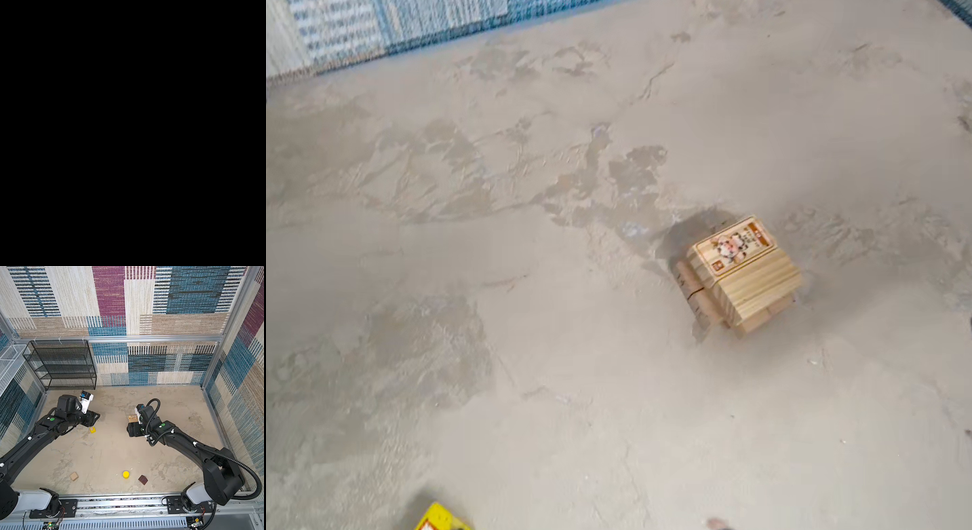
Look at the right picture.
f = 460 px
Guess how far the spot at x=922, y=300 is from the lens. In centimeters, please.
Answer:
About 39.8 cm from the camera.
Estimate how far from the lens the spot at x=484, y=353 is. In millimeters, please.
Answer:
Approximately 313 mm.
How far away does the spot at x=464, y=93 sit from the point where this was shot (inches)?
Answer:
Looks like 16.0 in.
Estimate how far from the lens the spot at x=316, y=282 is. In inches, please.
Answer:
It's 12.3 in away.
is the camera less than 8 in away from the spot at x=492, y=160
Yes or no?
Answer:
no
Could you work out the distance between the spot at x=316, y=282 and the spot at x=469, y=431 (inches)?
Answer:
roughly 5.9 in
